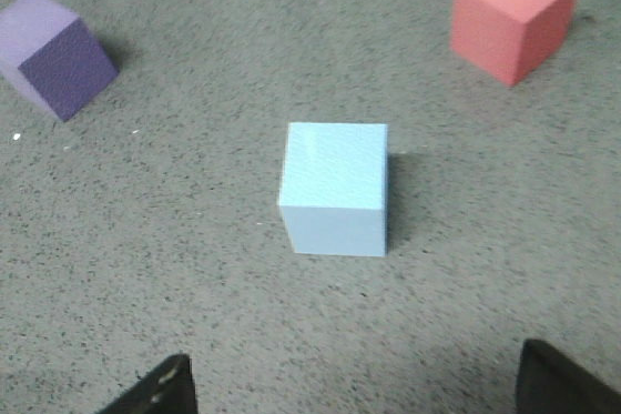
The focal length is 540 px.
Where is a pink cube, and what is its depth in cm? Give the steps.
Pixel: (506, 27)
Endpoints: (451, 35), (564, 35)
Size in pixels = 564 - 451 = 113 px
Actual size ~ 8.4 cm
Depth = focal length * actual size / size in pixels = 540 * 8.4 / 113 = 40.1 cm
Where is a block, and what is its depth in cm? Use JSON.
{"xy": [52, 60], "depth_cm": 39.8}
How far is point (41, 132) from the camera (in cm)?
42.9
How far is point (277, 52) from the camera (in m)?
0.451
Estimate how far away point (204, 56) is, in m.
0.455
